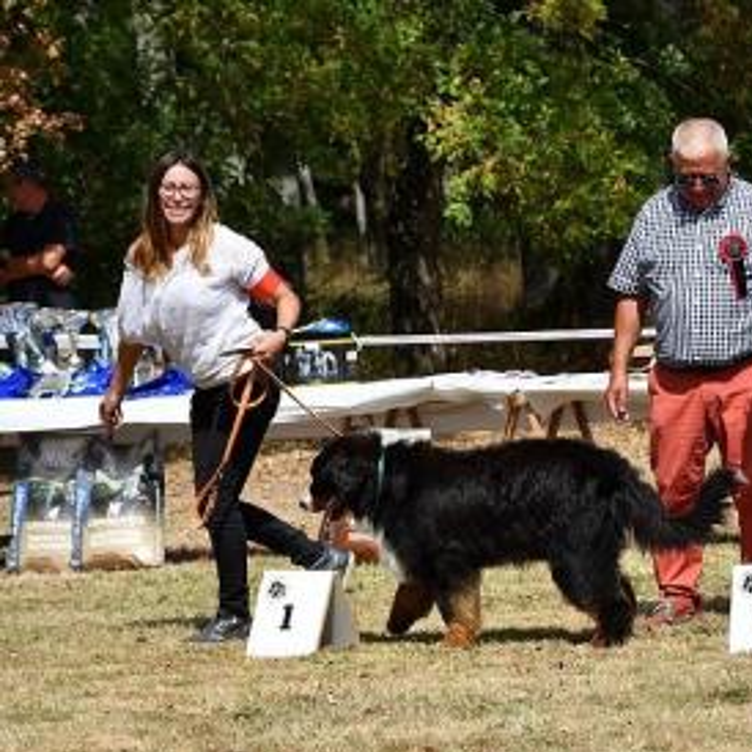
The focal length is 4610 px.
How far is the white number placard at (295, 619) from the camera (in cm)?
1586.2
